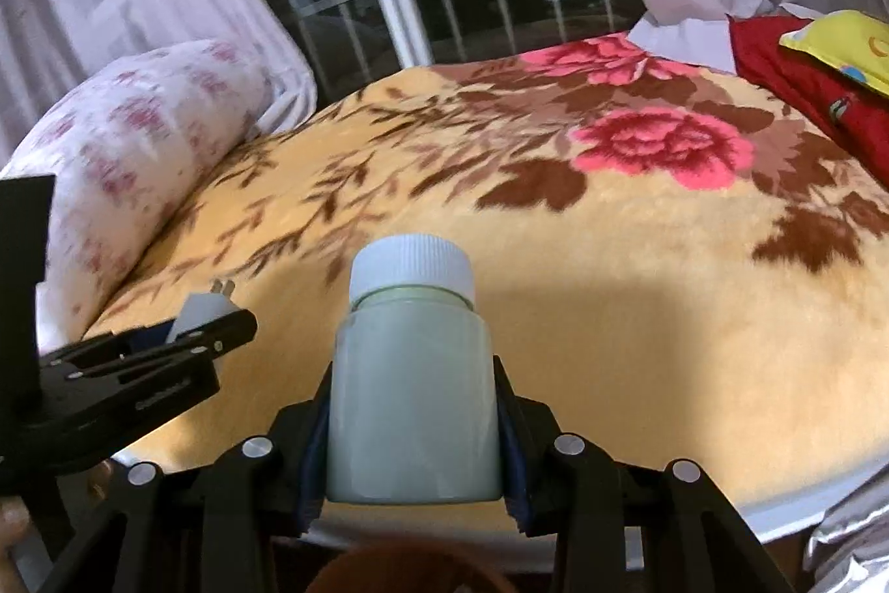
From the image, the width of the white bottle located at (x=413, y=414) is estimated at 4.0cm.
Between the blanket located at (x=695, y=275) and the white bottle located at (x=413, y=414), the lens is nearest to the white bottle.
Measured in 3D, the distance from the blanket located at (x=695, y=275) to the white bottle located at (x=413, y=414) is 19.2cm.
